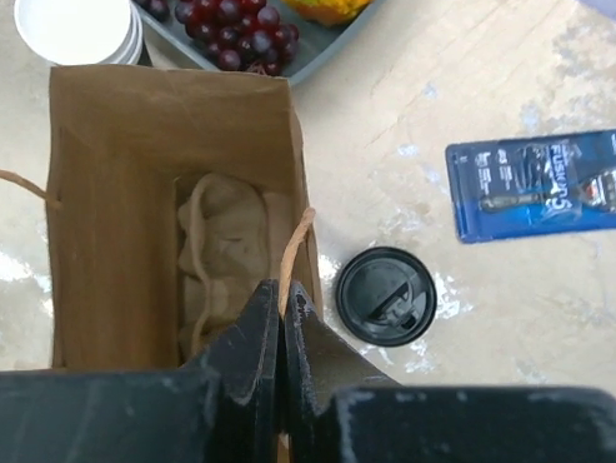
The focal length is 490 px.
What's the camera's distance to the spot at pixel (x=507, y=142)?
51.8 cm or so.
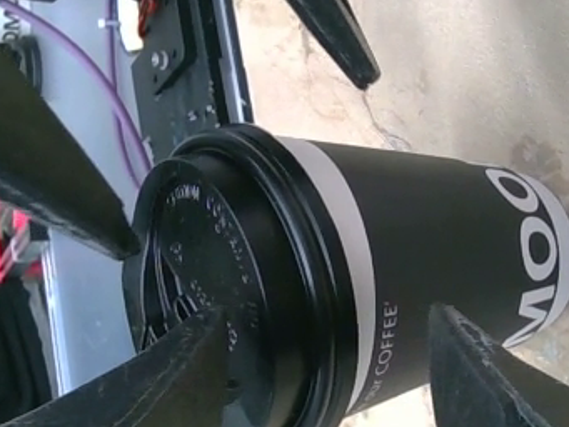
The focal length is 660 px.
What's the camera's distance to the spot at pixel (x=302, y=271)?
14.3 cm or so.
